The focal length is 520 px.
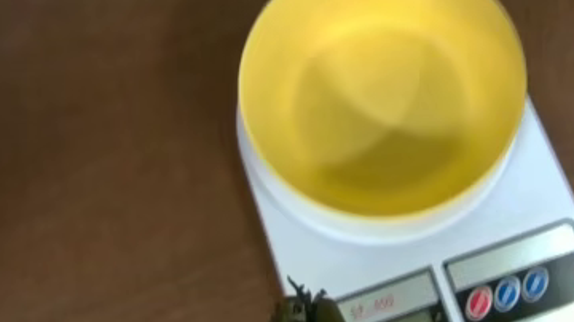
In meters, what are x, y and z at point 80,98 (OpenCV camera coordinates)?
(-0.130, -0.040, 0.335)

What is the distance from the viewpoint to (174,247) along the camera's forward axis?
0.305 m

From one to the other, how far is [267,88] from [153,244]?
12.5 cm

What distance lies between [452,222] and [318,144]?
7.6cm

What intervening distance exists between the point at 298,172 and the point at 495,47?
0.103 m

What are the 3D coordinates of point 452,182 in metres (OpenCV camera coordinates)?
(0.071, 0.009, 0.219)

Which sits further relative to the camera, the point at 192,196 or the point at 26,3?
the point at 26,3

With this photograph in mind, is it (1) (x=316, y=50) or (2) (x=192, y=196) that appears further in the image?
(2) (x=192, y=196)

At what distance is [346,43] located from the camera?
0.865 feet

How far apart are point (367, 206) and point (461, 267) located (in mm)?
64

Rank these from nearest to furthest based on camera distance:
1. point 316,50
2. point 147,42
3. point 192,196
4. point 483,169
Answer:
point 483,169 < point 316,50 < point 192,196 < point 147,42

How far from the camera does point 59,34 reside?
0.347 m

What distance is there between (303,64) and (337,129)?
37 millimetres

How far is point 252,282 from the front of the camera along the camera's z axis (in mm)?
294

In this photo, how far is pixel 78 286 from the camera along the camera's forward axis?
311mm

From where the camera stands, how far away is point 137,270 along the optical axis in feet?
1.006

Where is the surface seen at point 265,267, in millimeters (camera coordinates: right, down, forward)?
(-11, 59, 294)

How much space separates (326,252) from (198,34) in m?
0.161

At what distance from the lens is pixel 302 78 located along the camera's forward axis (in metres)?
0.262

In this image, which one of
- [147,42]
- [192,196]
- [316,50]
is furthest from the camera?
[147,42]

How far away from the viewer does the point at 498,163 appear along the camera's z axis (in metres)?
0.197

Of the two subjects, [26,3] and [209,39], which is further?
[26,3]

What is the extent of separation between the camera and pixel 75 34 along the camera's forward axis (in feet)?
1.130
